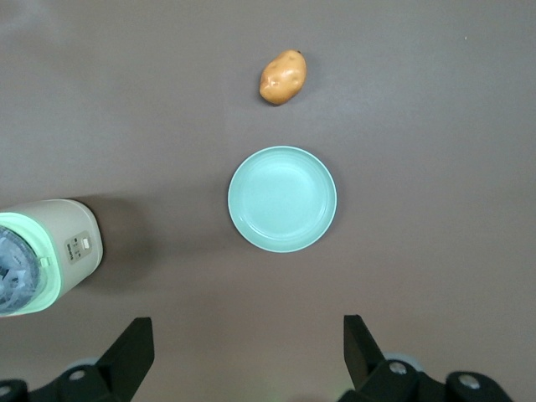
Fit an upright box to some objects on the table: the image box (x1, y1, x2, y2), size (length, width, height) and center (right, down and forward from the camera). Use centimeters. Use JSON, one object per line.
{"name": "yellow potato", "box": [260, 49, 307, 105], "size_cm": [8.8, 6.5, 5.1], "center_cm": [2.7, -20.8, 55.1]}
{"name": "turquoise plate", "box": [228, 146, 337, 253], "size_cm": [19.4, 19.3, 1.9], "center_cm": [2.7, -0.2, 60.6]}

